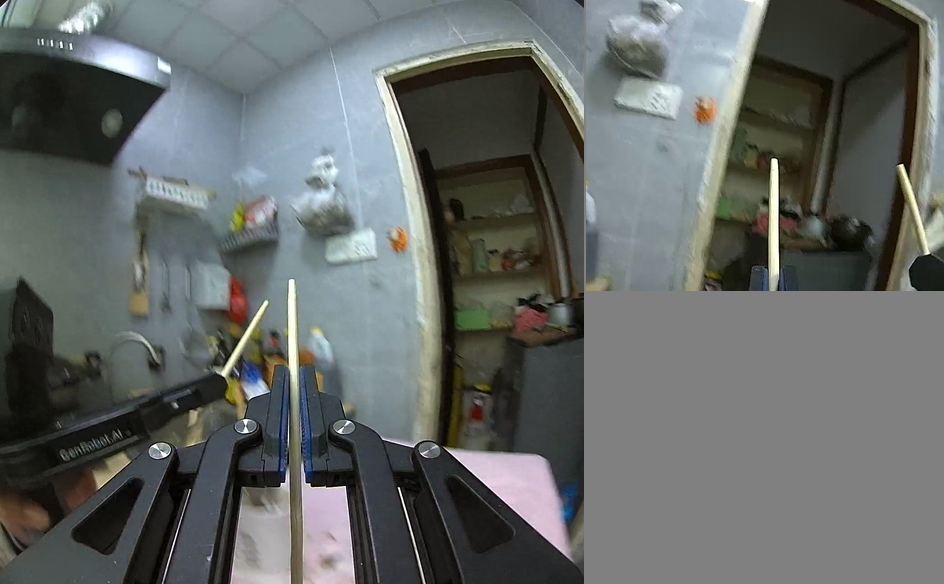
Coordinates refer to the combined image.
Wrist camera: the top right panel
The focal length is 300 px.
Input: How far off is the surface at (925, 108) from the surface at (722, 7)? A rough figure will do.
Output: about 812 mm
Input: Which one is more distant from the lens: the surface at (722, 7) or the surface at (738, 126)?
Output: the surface at (738, 126)
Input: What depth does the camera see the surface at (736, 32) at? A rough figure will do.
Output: about 862 mm
